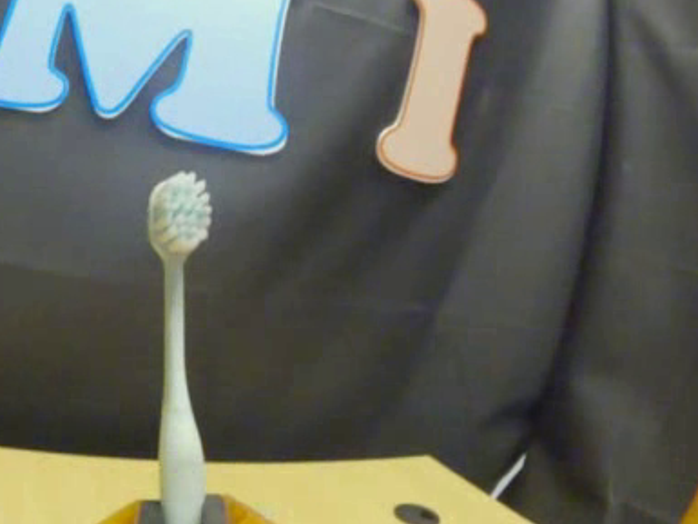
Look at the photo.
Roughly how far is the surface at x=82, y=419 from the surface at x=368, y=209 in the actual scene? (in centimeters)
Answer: 52 cm
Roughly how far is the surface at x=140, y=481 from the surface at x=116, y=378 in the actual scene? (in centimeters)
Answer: 20 cm
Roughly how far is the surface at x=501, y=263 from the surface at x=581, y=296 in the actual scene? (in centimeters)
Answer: 21 cm
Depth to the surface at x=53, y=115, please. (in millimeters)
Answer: 595 mm
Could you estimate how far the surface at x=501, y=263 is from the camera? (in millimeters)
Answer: 985 mm
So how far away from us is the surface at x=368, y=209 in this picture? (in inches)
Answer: 33 in
